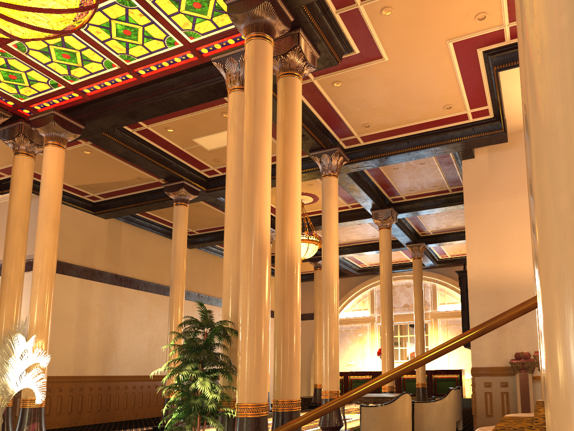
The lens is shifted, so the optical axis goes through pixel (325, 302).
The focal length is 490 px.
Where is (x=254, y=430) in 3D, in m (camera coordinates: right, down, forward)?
(-0.75, 1.39, 5.31)

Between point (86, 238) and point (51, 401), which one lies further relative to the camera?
point (86, 238)

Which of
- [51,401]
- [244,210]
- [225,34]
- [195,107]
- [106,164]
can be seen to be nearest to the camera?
[244,210]

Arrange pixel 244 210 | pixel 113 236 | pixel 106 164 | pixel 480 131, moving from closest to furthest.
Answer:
pixel 244 210 → pixel 480 131 → pixel 106 164 → pixel 113 236

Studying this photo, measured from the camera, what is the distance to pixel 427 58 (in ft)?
25.6

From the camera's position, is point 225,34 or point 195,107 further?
point 195,107

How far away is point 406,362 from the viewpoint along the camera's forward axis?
2.89 metres

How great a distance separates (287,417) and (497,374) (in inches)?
219

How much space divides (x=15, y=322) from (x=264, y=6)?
6.70 metres

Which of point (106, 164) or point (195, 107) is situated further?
point (106, 164)

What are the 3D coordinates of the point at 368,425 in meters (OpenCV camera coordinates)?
(0.79, 2.15, 8.53)

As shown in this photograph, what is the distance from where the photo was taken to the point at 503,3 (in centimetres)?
663

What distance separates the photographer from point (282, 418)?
6068 mm

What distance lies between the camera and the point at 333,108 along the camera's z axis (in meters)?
9.21

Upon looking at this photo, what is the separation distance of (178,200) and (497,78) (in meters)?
7.50

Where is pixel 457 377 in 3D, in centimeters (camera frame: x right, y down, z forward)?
(497, 279, 1817)

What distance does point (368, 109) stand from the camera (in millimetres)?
9273

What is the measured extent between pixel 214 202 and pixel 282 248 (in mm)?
7445

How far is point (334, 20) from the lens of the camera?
6903 millimetres

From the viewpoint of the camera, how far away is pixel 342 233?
17.2 meters

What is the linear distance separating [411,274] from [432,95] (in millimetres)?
13770

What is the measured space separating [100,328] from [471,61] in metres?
11.6

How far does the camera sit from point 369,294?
23.1 m
